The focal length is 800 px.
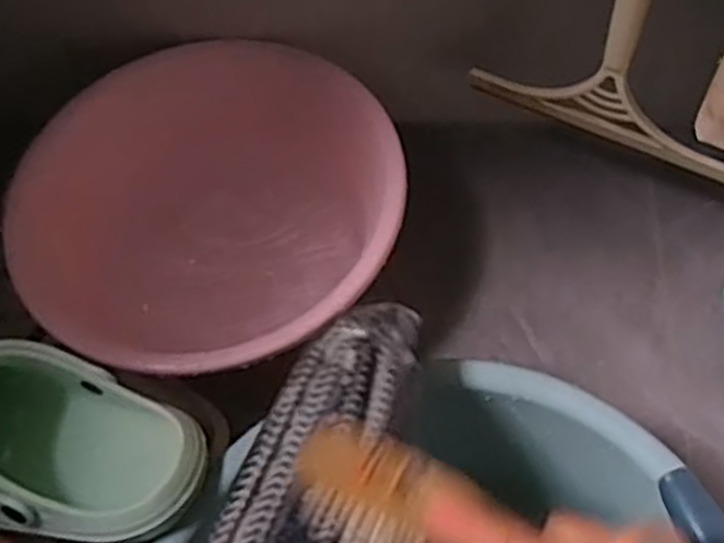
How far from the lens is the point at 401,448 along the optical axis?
1.387 ft

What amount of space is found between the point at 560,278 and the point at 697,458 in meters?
0.201

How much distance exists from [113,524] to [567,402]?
27.9 centimetres

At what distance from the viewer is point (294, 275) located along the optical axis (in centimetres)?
75.6

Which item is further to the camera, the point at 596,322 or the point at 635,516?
the point at 596,322

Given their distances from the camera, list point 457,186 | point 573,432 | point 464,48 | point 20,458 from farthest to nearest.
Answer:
point 457,186 > point 464,48 > point 20,458 > point 573,432

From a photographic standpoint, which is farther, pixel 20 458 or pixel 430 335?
pixel 430 335

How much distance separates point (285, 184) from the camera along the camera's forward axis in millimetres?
760

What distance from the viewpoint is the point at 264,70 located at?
75.0 cm

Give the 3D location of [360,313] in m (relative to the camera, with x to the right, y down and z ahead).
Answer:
(0.002, 0.026, 0.527)

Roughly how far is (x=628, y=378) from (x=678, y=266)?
12.5 centimetres

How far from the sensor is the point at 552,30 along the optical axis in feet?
2.137

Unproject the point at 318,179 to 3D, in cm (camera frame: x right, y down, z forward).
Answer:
(-3.7, -8.6, 75.8)

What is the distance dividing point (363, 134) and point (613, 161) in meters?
0.261

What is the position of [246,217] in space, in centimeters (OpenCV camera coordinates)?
(-10.1, -5.0, 76.0)

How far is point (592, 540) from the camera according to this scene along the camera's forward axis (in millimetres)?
374

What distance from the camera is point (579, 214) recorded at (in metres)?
0.767

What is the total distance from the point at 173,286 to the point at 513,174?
33.4 cm

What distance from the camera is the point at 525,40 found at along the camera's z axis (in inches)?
26.34

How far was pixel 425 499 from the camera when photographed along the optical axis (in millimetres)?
402

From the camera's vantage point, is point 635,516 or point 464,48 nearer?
point 635,516

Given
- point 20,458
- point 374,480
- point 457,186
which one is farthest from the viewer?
point 457,186

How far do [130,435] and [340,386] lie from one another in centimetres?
13.2
